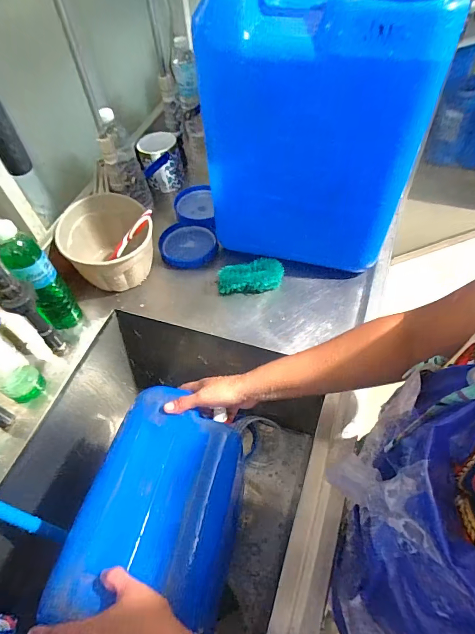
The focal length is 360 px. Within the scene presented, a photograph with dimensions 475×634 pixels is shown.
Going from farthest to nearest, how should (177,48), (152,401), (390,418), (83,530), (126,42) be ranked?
(126,42), (177,48), (152,401), (83,530), (390,418)

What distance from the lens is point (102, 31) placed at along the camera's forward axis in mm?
1129

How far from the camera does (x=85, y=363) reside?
66.0 centimetres

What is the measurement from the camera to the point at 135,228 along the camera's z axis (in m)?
0.69

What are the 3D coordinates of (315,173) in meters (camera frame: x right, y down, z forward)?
(0.117, -0.209, 0.579)

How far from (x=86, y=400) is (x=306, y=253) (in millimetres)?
495

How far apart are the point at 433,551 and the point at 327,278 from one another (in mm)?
568

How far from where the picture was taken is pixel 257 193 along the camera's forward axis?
62.6 centimetres

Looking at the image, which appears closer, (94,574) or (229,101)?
(94,574)

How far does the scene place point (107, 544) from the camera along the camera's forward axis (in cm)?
38.5

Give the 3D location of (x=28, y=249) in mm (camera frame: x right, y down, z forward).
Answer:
(-320, -96, 572)

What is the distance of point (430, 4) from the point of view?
1.406 feet

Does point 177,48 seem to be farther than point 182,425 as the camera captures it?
Yes

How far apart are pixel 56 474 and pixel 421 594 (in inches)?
22.36

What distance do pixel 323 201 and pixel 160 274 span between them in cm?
34.7

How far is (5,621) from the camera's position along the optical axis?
364mm

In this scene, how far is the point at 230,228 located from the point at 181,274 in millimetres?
141

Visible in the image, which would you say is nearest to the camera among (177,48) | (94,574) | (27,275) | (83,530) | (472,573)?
(472,573)

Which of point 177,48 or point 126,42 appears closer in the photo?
point 177,48

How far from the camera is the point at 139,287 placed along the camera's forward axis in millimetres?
733

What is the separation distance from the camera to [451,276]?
2017mm

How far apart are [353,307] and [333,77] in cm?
34.8

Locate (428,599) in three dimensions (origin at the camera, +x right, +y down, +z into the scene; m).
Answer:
(0.120, 0.178, 0.204)
